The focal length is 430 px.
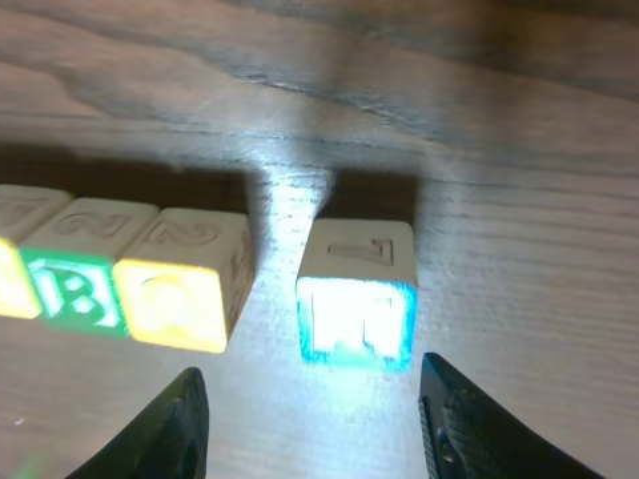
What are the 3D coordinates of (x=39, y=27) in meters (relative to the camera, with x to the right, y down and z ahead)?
(-0.076, -0.058, 0.113)

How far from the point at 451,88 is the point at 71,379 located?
8.04 inches

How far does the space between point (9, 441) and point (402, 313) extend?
0.26 metres

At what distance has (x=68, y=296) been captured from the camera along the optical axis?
0.12 m

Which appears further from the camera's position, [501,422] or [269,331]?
[269,331]

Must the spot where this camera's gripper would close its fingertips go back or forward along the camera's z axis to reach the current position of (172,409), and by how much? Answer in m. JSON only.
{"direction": "back", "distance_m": 0.023}

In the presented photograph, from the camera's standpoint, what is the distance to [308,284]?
0.11 meters

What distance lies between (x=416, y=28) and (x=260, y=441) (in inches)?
7.23

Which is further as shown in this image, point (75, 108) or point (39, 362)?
point (39, 362)

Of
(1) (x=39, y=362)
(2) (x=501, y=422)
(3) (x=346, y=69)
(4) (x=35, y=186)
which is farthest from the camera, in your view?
(1) (x=39, y=362)

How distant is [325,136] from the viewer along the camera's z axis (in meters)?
0.12

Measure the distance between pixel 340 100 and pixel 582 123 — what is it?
0.197 ft

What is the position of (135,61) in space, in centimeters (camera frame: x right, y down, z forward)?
(-5.0, -4.8, 11.4)

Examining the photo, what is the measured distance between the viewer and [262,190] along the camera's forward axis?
13.1 centimetres

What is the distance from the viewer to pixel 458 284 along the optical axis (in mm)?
139

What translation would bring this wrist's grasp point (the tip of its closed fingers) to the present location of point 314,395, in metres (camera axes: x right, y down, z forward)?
(0.002, 0.030, 0.084)

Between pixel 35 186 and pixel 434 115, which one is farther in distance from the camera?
pixel 35 186

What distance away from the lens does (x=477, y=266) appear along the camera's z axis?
13.5 cm

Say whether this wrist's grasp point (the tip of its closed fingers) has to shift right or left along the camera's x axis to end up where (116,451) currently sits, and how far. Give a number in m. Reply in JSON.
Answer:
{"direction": "left", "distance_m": 0.025}

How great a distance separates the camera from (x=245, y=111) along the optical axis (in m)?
0.12

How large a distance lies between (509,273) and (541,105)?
0.05 metres

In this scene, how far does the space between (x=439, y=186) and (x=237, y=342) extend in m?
0.10

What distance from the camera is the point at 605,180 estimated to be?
0.12 meters

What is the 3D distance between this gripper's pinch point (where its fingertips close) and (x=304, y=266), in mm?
32

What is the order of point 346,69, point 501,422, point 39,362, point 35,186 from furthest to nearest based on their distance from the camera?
1. point 39,362
2. point 35,186
3. point 346,69
4. point 501,422

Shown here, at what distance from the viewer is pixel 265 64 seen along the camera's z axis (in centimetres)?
11.1

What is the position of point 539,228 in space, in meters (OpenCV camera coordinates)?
(0.062, -0.003, 0.125)
